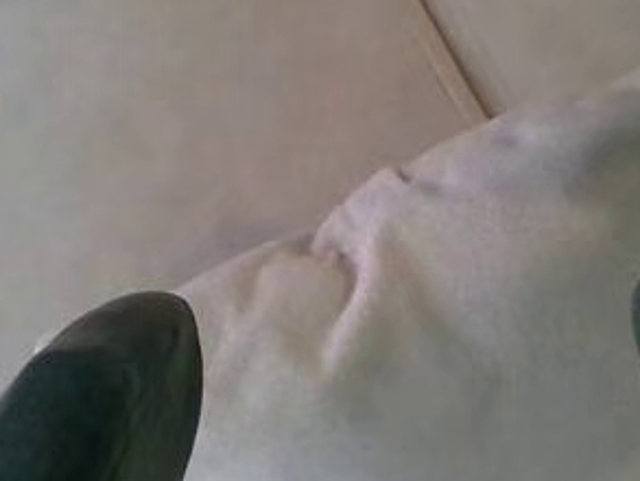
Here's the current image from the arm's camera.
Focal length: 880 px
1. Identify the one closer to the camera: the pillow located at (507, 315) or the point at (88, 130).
the pillow located at (507, 315)
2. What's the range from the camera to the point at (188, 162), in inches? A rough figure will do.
approx. 18 in
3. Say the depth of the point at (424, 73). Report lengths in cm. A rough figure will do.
approx. 45 cm
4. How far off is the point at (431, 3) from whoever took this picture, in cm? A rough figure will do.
approx. 49 cm
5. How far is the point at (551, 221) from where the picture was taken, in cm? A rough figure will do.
approx. 27 cm
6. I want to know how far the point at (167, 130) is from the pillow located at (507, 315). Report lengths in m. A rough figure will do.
approx. 0.26 m
